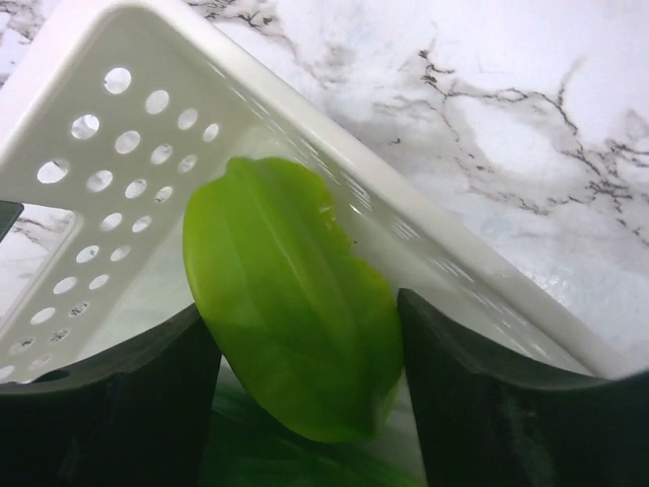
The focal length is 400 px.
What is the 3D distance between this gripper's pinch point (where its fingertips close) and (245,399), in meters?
0.053

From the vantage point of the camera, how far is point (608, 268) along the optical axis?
0.145 meters

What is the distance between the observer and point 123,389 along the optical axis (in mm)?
72

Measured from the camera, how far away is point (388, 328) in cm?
12.6

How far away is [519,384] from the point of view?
2.39 inches

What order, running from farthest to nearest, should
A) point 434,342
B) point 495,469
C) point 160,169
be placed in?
point 160,169
point 434,342
point 495,469

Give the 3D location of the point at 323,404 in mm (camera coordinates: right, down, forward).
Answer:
(-1, 43, 108)

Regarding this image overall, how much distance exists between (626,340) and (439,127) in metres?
0.105

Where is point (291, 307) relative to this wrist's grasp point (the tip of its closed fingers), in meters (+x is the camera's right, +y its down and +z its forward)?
(-0.003, -0.003, -0.043)

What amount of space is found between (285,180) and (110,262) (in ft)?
0.296

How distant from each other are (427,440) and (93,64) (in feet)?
0.414

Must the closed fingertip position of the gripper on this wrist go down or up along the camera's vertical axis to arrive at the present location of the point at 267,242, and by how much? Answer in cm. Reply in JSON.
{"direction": "up", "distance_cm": 2.0}

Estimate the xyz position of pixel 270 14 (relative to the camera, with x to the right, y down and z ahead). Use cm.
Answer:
(-2.4, -9.6, 16.4)

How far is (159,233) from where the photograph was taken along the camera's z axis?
17.1 centimetres

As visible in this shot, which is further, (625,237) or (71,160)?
(625,237)

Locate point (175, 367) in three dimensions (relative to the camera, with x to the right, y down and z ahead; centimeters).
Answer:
(-3.7, 3.0, 9.7)

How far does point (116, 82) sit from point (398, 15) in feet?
0.355

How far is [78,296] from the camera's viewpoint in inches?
6.26

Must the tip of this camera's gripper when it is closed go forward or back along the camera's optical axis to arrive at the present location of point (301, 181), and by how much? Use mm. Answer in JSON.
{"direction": "back", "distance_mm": 25}

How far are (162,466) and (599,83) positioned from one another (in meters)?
0.183

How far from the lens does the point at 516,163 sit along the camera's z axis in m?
0.149

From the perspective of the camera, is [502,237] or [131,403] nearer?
[131,403]

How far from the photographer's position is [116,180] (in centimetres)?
13.0

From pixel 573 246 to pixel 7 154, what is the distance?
0.582ft

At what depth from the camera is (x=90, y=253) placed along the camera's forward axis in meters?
0.148

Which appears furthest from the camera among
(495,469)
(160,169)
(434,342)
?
(160,169)

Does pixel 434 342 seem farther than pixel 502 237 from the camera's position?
No
